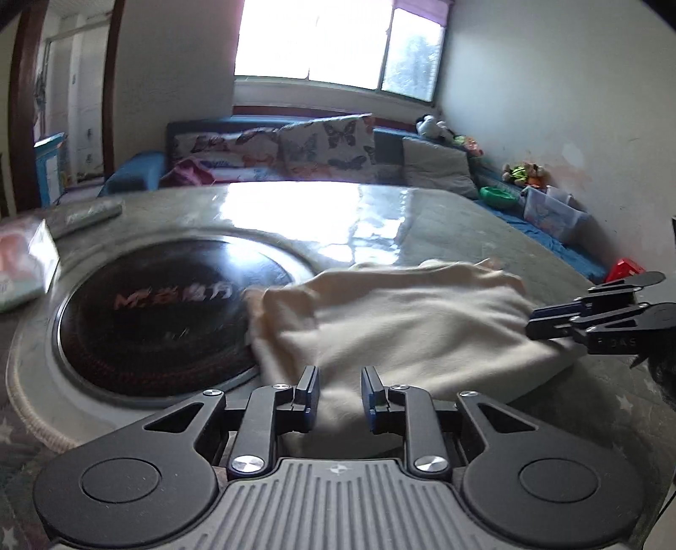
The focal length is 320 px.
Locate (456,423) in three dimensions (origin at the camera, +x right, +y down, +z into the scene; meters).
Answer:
(0.037, 0.039, 0.090)

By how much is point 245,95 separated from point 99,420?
259.3 centimetres

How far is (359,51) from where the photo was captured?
7.291 feet

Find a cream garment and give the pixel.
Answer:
(406, 326)

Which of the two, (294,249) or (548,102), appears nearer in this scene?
(294,249)

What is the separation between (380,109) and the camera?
8.234 ft

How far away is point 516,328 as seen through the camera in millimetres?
241

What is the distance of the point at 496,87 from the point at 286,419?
9.930 ft

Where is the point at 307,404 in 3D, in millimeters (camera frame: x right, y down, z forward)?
(-11, 37, 107)

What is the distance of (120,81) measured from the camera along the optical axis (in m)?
1.17

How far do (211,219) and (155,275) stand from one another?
14.4 cm

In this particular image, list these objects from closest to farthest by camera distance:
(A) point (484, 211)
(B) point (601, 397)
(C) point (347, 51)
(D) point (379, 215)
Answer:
(B) point (601, 397) → (D) point (379, 215) → (A) point (484, 211) → (C) point (347, 51)

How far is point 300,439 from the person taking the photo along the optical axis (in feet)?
0.47

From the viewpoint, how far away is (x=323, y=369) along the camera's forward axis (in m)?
0.18

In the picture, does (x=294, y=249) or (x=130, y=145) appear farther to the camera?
(x=130, y=145)

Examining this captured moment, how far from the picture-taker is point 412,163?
2.05m

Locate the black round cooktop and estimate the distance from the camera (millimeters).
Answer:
(161,309), 237 millimeters

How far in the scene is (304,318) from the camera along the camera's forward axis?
0.747 ft

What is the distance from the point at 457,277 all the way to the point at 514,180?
7.431ft
